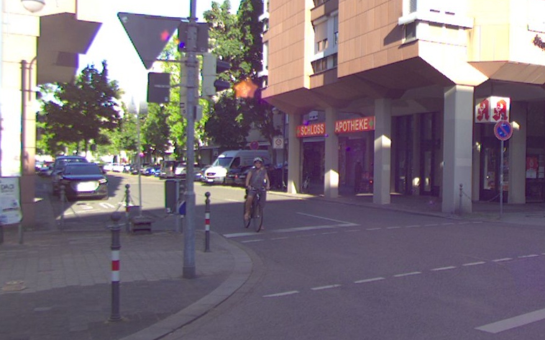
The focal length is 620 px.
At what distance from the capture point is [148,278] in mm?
8651

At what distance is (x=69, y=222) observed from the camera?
18.1m

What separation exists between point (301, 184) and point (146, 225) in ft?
76.6

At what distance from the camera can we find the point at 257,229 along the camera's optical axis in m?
14.8

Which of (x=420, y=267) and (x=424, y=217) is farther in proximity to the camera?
(x=424, y=217)

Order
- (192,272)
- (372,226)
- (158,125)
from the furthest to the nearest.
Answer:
(158,125) > (372,226) > (192,272)

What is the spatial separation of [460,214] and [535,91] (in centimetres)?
695

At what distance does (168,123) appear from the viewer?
60.1 metres

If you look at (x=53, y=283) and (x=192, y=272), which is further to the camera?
(x=192, y=272)

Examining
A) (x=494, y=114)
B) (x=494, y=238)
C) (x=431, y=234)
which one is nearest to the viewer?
(x=494, y=238)

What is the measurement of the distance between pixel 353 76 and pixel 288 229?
11.0 meters

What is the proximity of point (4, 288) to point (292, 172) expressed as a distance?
26449 mm

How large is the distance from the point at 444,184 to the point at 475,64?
4.07 m

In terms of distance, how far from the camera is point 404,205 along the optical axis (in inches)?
890

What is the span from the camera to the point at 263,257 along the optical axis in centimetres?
1065

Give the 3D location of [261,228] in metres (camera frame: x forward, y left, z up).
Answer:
(15.22, 0.22, -1.35)

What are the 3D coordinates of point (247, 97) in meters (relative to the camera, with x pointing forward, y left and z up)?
(42.46, 1.54, 4.72)

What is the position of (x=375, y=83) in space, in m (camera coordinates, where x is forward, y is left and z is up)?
(24.03, -4.06, 3.31)

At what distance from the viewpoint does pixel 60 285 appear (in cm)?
816

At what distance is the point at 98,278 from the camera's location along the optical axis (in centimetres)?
861

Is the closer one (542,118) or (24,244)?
(24,244)

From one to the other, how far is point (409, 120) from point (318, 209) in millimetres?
14849

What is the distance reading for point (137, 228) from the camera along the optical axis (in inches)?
551
